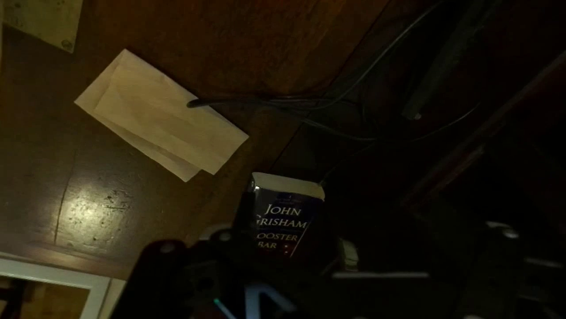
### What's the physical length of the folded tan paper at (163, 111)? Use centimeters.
roughly 18.2 centimeters

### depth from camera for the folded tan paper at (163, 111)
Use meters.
roughly 0.396 meters

